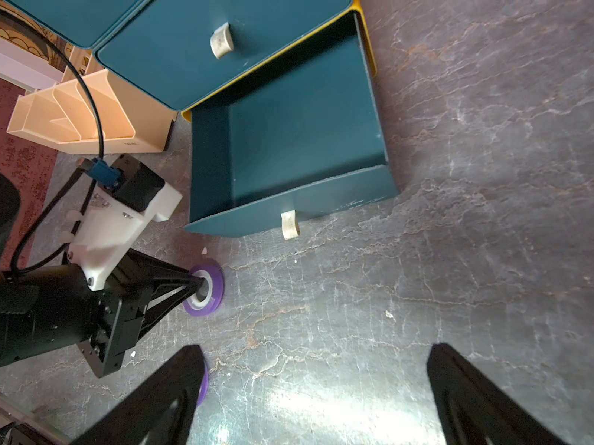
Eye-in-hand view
### Based on this photo, what's the distance between point (35, 82) and point (241, 24)? Give it in inches.
18.4 inches.

### Tell me the distance between point (222, 326) and point (554, 188). Give it in inches.
12.1 inches.

### which one is more distant point (344, 111) or point (147, 60)
Point (344, 111).

### What's the 3D distance point (147, 60) to point (514, 232)? Give it in inches.
11.7 inches.

### Tell me how far into the scene point (222, 326) sits, measured from the camera. Give it in inches.
10.8 inches.

